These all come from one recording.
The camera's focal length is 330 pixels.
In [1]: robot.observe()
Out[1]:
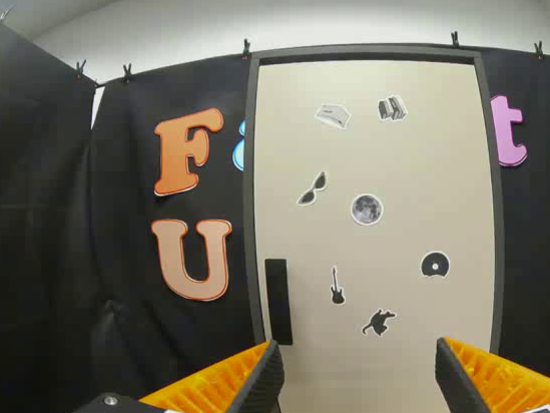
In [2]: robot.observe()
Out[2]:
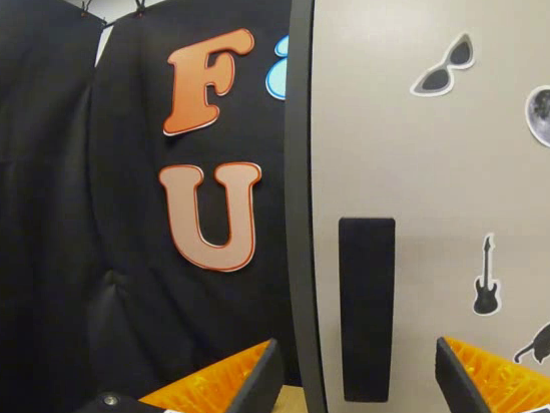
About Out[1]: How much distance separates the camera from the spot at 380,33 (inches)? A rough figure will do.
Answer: 42 in.
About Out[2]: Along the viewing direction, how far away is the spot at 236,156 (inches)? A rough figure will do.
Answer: About 30 in.
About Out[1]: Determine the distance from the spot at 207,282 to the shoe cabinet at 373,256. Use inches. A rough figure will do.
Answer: I get 27 in.
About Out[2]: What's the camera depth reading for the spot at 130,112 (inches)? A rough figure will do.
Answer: It's about 34 in away.
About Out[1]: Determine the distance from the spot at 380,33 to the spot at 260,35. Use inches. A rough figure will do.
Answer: Just about 19 in.
